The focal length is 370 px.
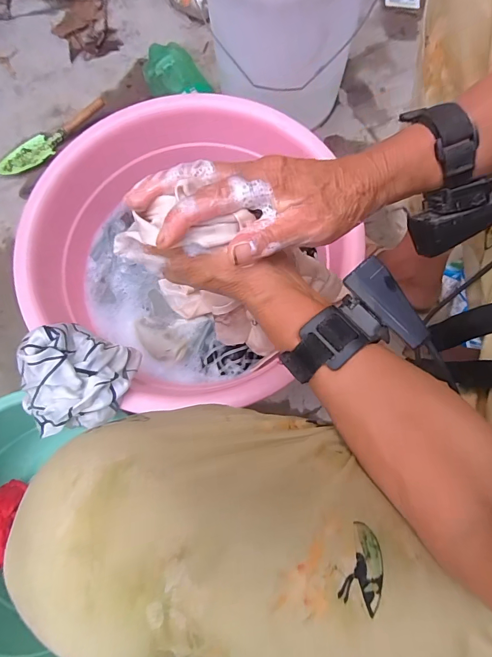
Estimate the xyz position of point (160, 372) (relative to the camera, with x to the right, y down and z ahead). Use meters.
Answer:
(-0.136, 0.069, 0.589)

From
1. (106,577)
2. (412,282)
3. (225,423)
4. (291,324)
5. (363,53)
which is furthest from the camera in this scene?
(363,53)

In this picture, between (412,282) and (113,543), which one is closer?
(113,543)

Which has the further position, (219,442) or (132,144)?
(132,144)

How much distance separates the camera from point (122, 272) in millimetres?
639

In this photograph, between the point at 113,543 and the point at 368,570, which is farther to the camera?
the point at 368,570

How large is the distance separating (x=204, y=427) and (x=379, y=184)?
0.197 meters

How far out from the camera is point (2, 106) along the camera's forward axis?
81.6cm

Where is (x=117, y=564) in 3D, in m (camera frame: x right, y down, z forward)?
(-0.049, 0.089, 0.140)

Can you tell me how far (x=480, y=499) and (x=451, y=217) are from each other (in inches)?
7.27

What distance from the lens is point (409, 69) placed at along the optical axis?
31.94 inches

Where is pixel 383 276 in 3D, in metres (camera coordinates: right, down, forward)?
(0.096, -0.036, 0.260)

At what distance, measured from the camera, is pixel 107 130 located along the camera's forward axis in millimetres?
562

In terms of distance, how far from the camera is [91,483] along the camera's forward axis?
156mm

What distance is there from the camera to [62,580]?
138 millimetres

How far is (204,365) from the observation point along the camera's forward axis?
59.5cm

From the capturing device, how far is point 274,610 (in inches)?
6.17

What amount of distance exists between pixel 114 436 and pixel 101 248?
1.745 feet

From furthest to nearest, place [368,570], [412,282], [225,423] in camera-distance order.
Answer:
[412,282]
[225,423]
[368,570]

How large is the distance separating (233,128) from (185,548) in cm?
60.6

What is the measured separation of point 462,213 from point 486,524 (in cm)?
20.0

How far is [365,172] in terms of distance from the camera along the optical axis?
251 millimetres

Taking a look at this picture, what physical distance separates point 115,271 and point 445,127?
532 millimetres
